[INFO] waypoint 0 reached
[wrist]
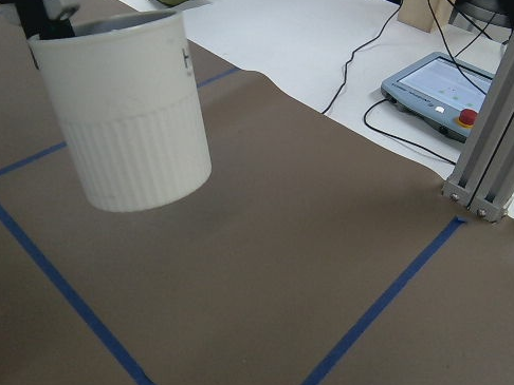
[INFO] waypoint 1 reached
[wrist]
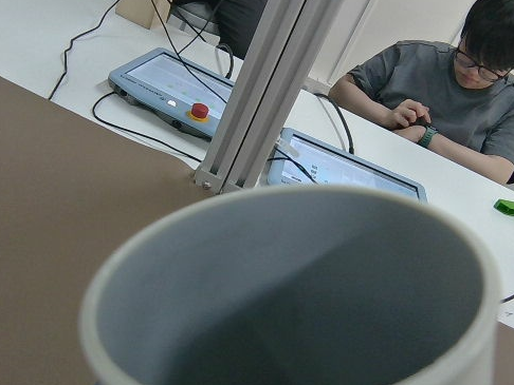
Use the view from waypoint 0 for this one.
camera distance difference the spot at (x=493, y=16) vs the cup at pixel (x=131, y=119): 42.2 inches.
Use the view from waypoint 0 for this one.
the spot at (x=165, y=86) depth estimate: 11.3 inches.
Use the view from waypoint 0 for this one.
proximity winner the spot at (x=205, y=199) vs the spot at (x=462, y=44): The spot at (x=205, y=199).
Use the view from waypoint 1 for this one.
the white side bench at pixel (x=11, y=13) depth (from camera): 37.4 inches.
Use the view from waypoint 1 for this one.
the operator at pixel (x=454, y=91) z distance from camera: 53.9 inches.
